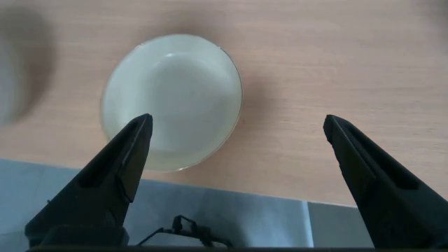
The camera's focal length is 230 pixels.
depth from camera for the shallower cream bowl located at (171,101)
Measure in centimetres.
Approximately 22.4 centimetres

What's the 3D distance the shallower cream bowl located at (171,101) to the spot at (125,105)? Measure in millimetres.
Approximately 47 millimetres

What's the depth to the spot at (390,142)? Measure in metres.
Approximately 0.191 metres

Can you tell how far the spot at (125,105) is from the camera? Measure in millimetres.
Approximately 226 millimetres

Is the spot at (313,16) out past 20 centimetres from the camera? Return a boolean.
True

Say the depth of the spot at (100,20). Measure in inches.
Approximately 10.6 inches

